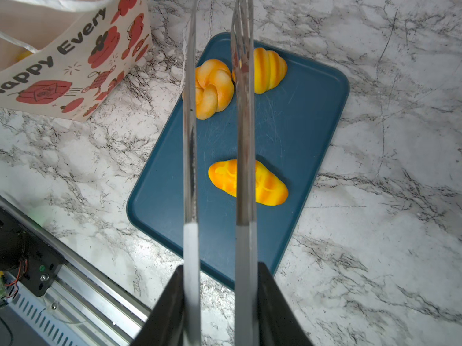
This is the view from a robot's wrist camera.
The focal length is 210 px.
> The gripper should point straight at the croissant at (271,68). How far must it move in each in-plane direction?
0.082 meters to the right and 0.065 meters up in the gripper's own frame.
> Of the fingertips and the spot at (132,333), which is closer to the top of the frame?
The fingertips are nearer the top of the frame than the spot at (132,333).
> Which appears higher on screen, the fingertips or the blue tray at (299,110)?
The blue tray at (299,110) is higher in the 2D image.
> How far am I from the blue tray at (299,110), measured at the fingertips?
Around 0.327 meters, I'd say.
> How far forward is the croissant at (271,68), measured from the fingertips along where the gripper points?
Close to 0.306 meters.
